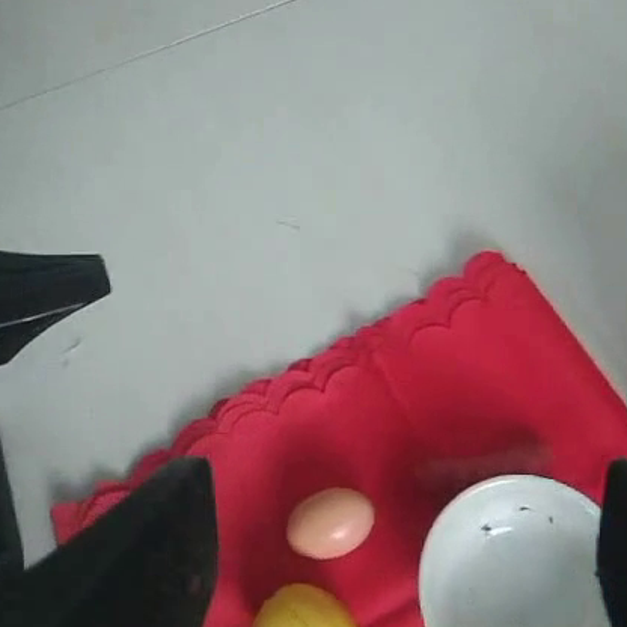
Let me know whether the egg exceeds 20 mm in width. Return a boolean. true
What's the straight distance from the pale bowl at (x=517, y=584) over to the egg at (x=330, y=523) (millimetres)? Leave out the unit. 127
Seen from the camera, which is farther off, the egg or the red cloth? red cloth
distance from camera to the pale bowl (millimetres)? Leave out the unit. 480
